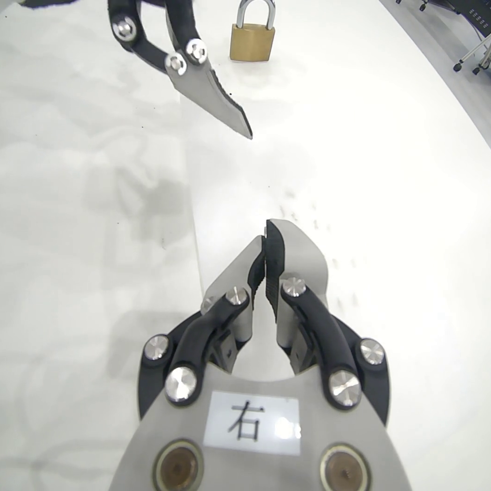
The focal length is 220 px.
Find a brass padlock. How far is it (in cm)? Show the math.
Pixel: (252, 35)
Endpoints: (231, 29), (275, 31)
Size in pixels = √((275 - 231)² + (31 - 29)²) = 44 px
Actual size ≈ 4.5 cm
Distance from the camera = focal length · actual size / size in pixels = 220 · 4.5 / 44 = 22.5 cm
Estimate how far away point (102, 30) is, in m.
0.224
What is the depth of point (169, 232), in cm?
16.7
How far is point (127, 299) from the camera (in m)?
0.147
